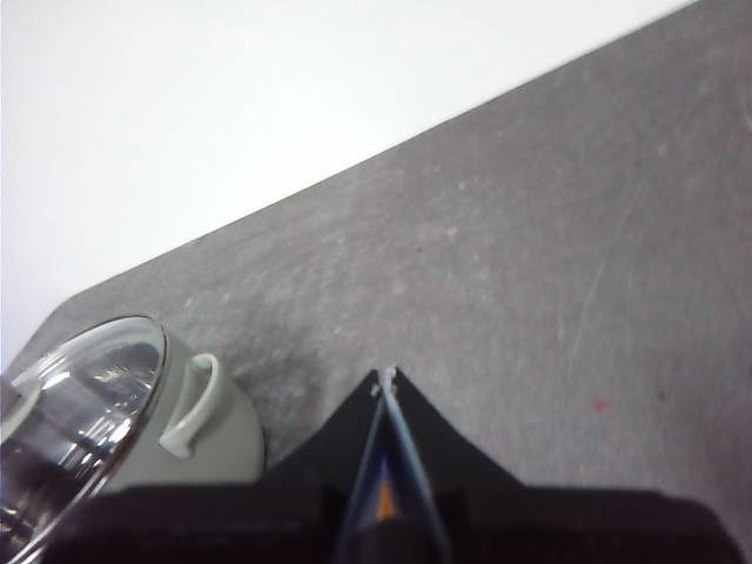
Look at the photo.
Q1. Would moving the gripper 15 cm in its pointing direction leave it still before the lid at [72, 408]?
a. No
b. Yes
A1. b.

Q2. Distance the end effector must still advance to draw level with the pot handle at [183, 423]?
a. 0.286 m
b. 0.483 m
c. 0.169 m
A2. c.

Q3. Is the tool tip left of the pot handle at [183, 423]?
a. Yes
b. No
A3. b.

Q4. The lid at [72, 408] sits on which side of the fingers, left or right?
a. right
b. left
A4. b.

